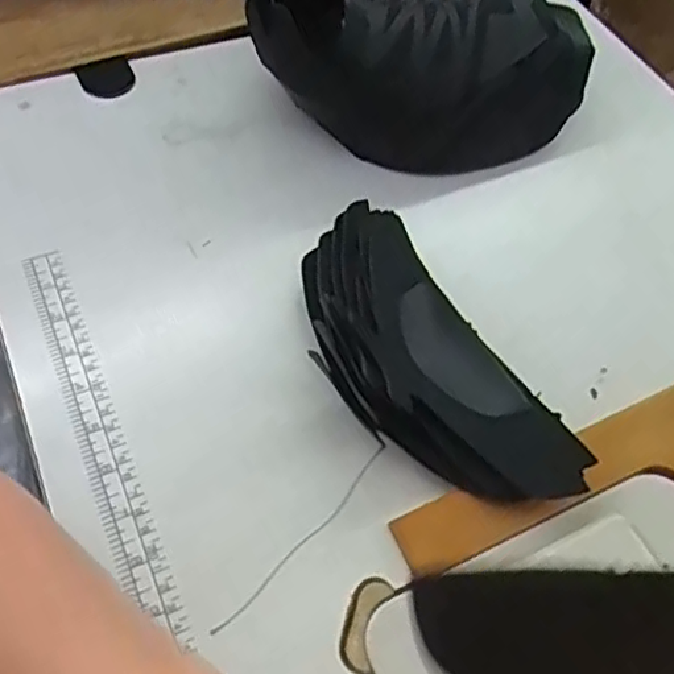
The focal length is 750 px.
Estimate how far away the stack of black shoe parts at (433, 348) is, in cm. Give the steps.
Edges: (336, 218), (565, 498)
Physical size ≈ 20.1 cm
Size in pixels = √((565 - 336)² + (498 - 218)²) = 362 px
Depth = focal length · physical size / size in pixels = 750 · 20.1 / 362 = 41.6 cm
